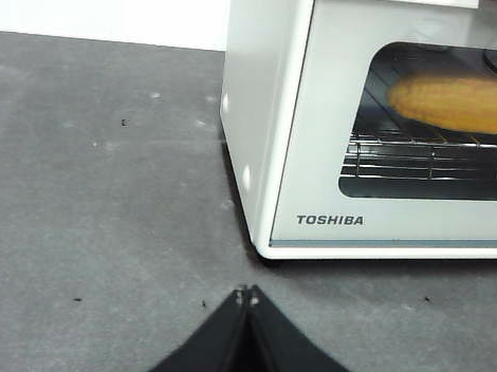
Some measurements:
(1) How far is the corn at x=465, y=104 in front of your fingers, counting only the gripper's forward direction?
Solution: Around 6.0 inches forward.
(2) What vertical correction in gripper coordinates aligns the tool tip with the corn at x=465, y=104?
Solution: It's 1.2 inches up.
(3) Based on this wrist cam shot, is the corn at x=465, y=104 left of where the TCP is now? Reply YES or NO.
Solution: NO
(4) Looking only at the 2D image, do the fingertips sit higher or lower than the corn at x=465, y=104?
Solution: In the 2D image, the fingertips appear lower than the corn at x=465, y=104.
